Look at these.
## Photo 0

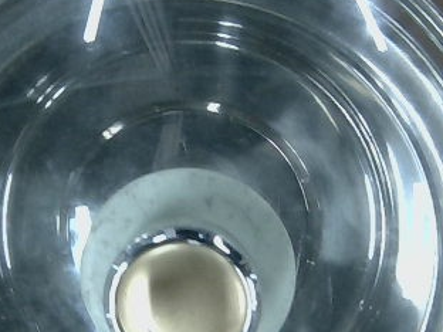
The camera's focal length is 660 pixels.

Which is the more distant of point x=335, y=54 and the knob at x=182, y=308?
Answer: point x=335, y=54
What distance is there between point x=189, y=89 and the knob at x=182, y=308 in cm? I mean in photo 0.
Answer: 15.9 centimetres
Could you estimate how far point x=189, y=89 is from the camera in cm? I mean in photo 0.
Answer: 32.0 centimetres
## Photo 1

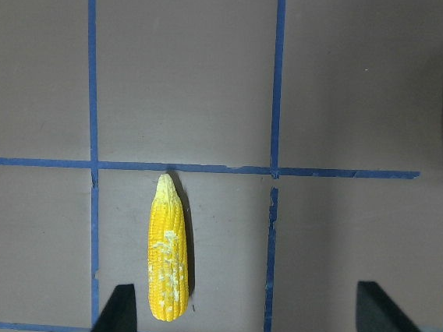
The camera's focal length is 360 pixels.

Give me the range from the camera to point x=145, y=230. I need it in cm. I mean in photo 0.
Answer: 19.6 centimetres
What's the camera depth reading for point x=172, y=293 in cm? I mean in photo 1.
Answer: 46.0 centimetres
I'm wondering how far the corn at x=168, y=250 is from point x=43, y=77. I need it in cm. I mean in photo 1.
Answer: 28.0 centimetres
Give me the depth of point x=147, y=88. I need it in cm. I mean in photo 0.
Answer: 31.6 centimetres
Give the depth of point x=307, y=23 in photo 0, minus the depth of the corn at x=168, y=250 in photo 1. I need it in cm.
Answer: -20.1 centimetres
